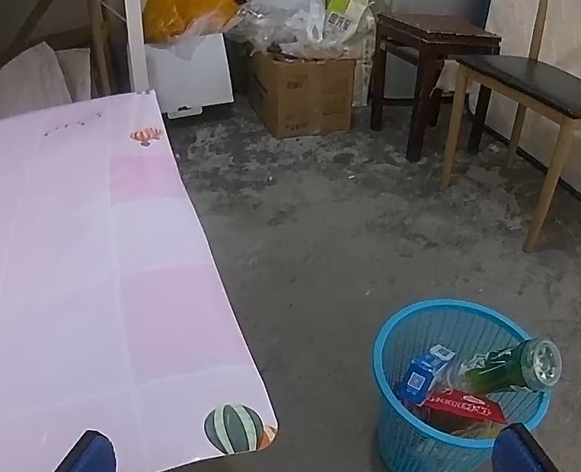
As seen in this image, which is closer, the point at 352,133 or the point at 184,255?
the point at 184,255

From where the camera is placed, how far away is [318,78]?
4.971ft

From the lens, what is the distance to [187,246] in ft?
1.132

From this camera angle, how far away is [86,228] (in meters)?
0.364

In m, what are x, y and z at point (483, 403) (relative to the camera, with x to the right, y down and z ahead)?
(0.254, 0.213, 0.548)

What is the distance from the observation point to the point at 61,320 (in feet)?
0.912

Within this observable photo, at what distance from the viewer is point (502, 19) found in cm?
153.7

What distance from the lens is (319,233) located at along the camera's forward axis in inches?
45.68

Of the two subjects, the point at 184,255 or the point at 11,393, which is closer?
the point at 11,393

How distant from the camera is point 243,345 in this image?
0.267 m

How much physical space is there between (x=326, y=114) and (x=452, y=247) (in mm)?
714

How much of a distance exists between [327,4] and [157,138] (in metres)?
1.690

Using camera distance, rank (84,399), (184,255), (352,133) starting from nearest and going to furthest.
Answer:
(84,399), (184,255), (352,133)

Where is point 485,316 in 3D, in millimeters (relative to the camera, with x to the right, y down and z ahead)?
(290, 113, 646)

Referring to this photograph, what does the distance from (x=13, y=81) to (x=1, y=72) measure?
0.162 ft

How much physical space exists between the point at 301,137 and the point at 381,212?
1.691ft

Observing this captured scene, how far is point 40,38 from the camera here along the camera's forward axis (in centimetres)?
150.5

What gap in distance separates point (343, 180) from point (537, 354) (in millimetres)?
928

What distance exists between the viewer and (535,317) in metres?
0.924

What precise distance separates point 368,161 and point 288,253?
534 millimetres

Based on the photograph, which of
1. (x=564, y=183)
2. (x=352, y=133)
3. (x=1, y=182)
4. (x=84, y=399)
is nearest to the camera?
(x=84, y=399)

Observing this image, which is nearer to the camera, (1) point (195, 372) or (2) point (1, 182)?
(1) point (195, 372)

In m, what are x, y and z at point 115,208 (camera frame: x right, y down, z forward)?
(-0.151, -0.026, 0.386)
